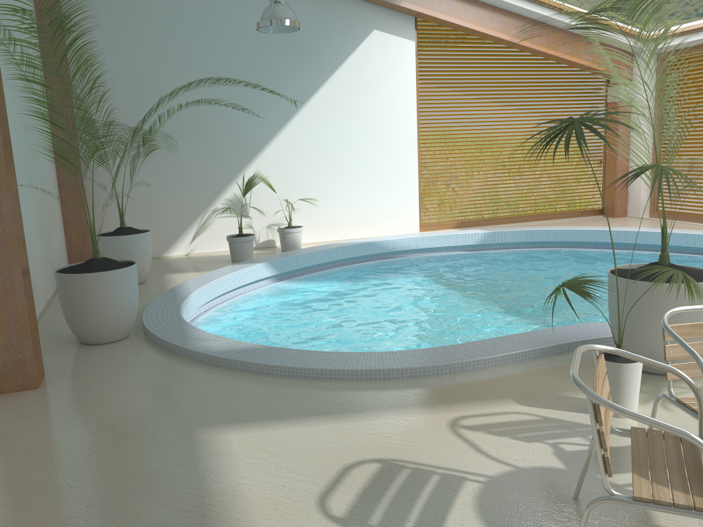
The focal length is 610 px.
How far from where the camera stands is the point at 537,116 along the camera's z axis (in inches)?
464

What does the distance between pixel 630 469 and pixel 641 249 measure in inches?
302

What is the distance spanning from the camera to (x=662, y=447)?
2.35 meters

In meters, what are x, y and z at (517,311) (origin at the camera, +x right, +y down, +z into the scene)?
(1.79, 0.52, 6.58)

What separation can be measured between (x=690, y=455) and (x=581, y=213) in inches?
414

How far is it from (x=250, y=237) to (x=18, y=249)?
15.8 feet

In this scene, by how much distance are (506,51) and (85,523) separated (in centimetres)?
1084

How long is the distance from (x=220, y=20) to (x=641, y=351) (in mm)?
7773

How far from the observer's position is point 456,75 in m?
11.1

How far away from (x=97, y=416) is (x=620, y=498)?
9.79ft

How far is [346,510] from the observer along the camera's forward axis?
104 inches

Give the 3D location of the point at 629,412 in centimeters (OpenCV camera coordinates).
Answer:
(89, 48, 195)

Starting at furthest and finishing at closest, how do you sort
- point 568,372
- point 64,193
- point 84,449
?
point 64,193
point 568,372
point 84,449

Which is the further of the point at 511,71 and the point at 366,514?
the point at 511,71

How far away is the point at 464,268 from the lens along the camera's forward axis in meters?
8.93

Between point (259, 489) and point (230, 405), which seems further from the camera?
point (230, 405)

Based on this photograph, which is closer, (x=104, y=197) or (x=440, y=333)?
(x=440, y=333)

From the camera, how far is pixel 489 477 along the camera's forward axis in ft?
9.37

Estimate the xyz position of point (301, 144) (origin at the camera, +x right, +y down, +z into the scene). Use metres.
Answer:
(-0.82, -1.94, 9.90)

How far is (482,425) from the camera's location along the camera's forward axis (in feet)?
11.1

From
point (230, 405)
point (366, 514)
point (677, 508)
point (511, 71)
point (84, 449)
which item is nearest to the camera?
point (677, 508)

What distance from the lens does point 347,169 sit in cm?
1022

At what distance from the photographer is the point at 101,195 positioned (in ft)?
29.7
